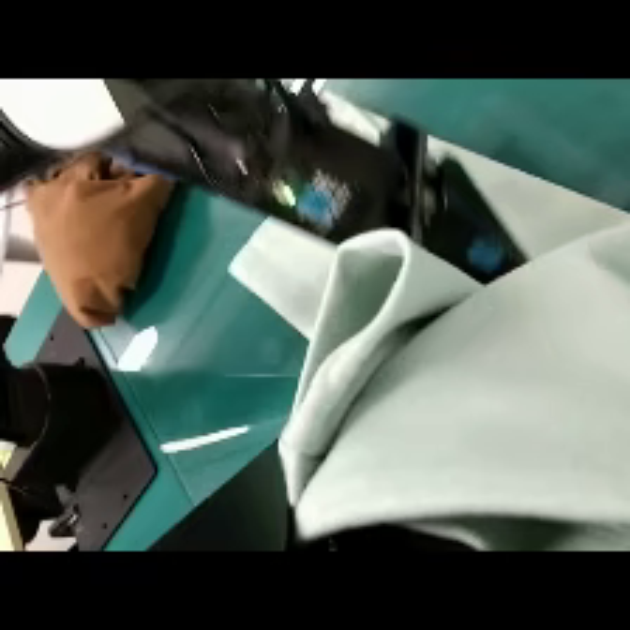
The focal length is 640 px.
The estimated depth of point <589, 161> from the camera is 38.5 centimeters.
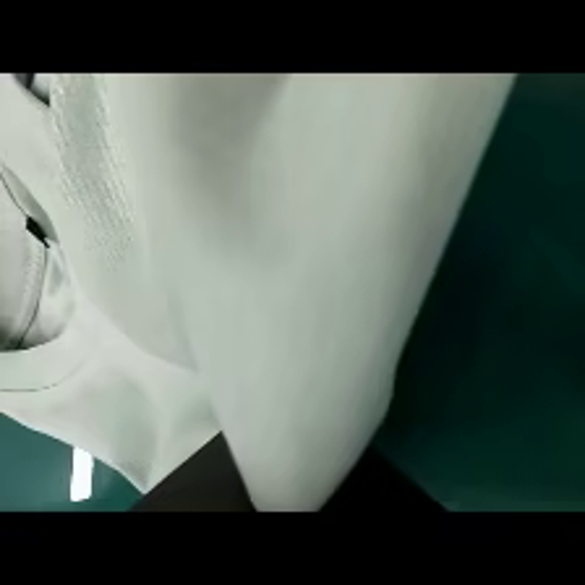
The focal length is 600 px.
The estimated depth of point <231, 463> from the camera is 12.2 centimeters.
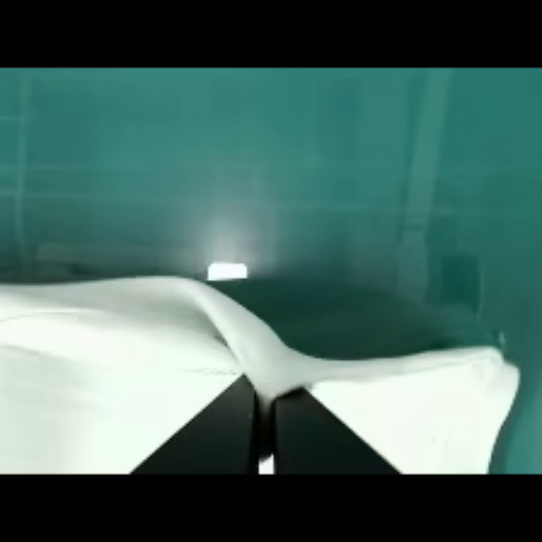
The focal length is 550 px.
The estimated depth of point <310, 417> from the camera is 12.8 centimeters.
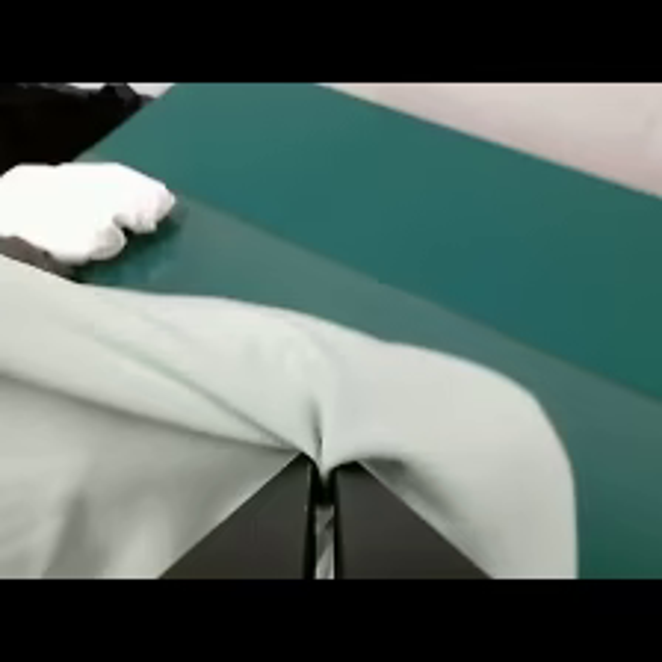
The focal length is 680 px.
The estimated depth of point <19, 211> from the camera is 92.9 centimeters.
